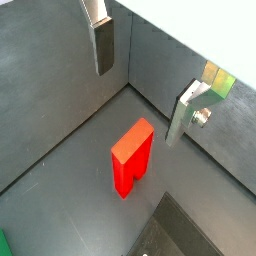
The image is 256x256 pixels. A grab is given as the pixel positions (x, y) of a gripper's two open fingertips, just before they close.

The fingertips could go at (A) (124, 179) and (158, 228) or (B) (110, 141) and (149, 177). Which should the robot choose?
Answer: B

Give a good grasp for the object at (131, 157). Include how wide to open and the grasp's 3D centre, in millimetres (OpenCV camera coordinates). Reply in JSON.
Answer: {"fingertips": [[103, 164], [159, 144]], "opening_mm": 90, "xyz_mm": [11, 28, 241]}

